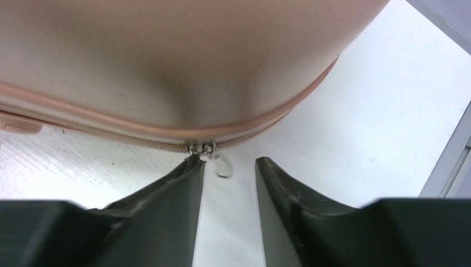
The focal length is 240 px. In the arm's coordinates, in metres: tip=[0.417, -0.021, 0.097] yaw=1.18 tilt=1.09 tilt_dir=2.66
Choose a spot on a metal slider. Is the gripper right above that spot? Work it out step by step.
Metal slider: pixel (200, 147)
Where the gripper would land: (215, 170)
Error right in the image ≈ -0.018 m
Error up in the image ≈ 0.007 m
Image right, in the arm's axes = (cos(yaw), sin(yaw)) = (cos(1.18), sin(1.18)) = (0.381, 0.925)
Image up, in the arm's axes = (-sin(yaw), cos(yaw)) = (-0.925, 0.381)
Move = error right * image right + error up * image up = -0.018 * (0.381, 0.925) + 0.007 * (-0.925, 0.381) = (-0.013, -0.014) m
New position = tip + move = (0.417, -0.021) + (-0.013, -0.014) = (0.404, -0.035) m
Length of the move = sqrt((-0.013)^2 + (-0.014)^2) = 0.019 m
Lined up (within 0.02 m)? 0.019 < 0.02, so yes
